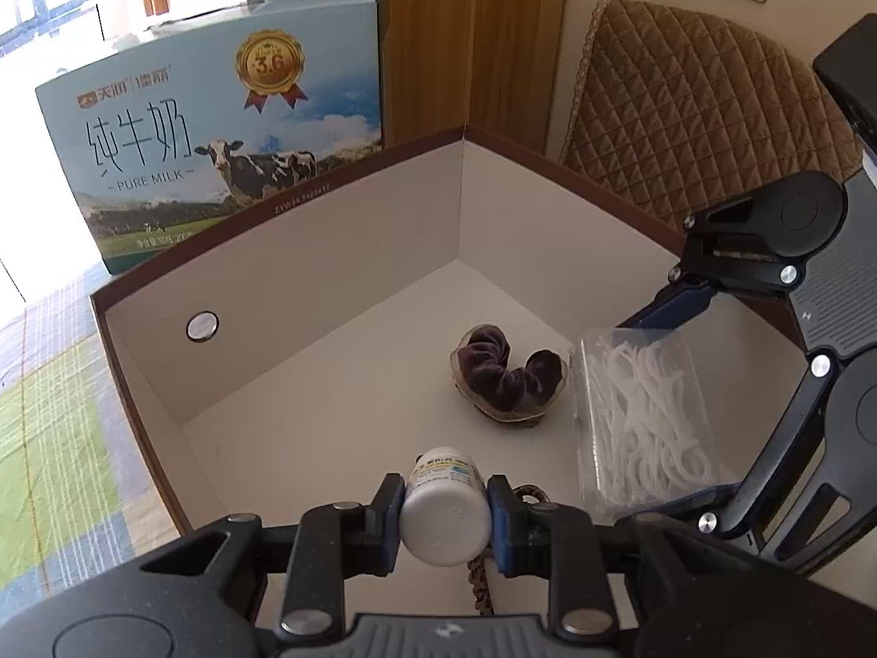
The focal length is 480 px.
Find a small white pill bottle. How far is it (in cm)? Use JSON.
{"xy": [444, 514], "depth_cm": 12.8}
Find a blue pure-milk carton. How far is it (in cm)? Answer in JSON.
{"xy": [213, 127], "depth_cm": 27.9}
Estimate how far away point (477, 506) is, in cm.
12.8
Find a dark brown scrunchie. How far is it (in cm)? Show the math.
Pixel: (508, 378)
Edges: (454, 351), (553, 401)
Size in pixels = √((553 - 454)² + (401 - 351)²) = 111 px
Actual size ≈ 6.2 cm
Depth = focal length · actual size / size in pixels = 480 · 6.2 / 111 = 26.8 cm
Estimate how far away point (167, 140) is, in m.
0.279
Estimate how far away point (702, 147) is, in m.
0.518
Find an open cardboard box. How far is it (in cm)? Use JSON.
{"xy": [302, 269], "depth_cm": 27.0}
